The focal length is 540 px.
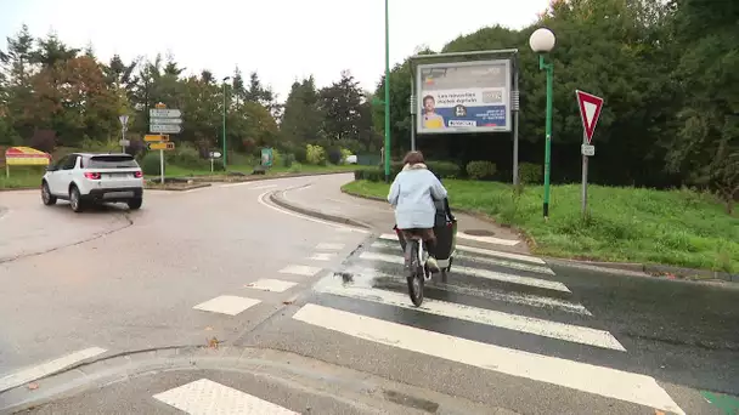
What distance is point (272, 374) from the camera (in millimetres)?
4309

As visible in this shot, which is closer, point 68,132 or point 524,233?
point 524,233

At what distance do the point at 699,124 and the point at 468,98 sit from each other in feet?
33.2

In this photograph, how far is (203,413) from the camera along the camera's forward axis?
3.62 m

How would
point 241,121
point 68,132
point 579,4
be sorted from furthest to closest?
point 241,121 > point 68,132 > point 579,4

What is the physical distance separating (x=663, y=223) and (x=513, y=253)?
4624mm

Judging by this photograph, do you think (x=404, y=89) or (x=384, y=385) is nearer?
(x=384, y=385)

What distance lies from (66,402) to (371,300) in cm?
348

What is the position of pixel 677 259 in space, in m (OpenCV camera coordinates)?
(5.14, 0.86, 9.02)

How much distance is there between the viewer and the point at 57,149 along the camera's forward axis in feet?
141

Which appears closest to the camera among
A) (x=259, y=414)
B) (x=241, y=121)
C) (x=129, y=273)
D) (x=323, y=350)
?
(x=259, y=414)

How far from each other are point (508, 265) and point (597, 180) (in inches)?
924

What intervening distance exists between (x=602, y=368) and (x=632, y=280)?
4164 millimetres

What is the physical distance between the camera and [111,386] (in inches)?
159

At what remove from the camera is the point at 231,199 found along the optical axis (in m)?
20.2

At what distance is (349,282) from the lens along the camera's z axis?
7.46 m

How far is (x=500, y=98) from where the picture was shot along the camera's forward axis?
768 inches

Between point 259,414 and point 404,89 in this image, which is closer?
point 259,414

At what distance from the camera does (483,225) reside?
13500mm

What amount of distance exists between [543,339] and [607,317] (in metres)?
1.28

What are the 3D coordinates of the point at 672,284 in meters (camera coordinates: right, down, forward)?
(4.50, 1.14, 8.02)

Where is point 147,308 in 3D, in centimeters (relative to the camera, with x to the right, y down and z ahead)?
(-248, 113, 604)

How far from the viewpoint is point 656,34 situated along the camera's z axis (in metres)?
30.7
